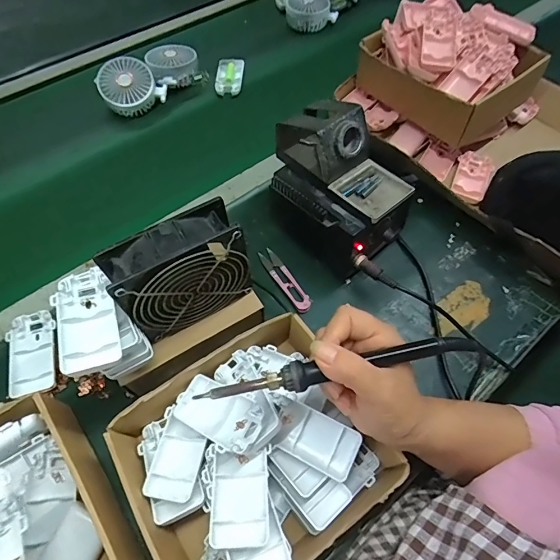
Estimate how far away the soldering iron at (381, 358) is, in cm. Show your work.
Opposite edges: (192, 397), (485, 349)
Physical size parallel to the image plane ≈ 21.9 cm
Size in the image = sqrt((485 - 192)^2 + (397 - 349)^2) = 297 px
Focal length ≈ 390 px
Depth = focal length * physical size / size in the image = 390 * 21.9 / 297 = 28.8 cm
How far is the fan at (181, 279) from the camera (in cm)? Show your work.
Opposite edges: (110, 296), (242, 230)
Physical size parallel to the image plane ≈ 13.9 cm
Size in the image = sqrt((242 - 110)^2 + (296 - 230)^2) = 148 px
Depth = focal length * physical size / size in the image = 390 * 13.9 / 148 = 36.6 cm
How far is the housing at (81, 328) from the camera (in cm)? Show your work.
Opposite edges: (79, 273), (94, 372)
Physical size parallel to the image plane ≈ 8.6 cm
Size in the image = sqrt((94 - 79)^2 + (372 - 273)^2) = 100 px
Depth = focal length * physical size / size in the image = 390 * 8.6 / 100 = 33.5 cm
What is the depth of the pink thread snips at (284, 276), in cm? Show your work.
Opposite edges: (259, 252), (305, 313)
Physical size parallel to the image plane ≈ 9.7 cm
Size in the image = sqrt((305 - 259)^2 + (313 - 252)^2) = 76 px
Depth = focal length * physical size / size in the image = 390 * 9.7 / 76 = 49.8 cm
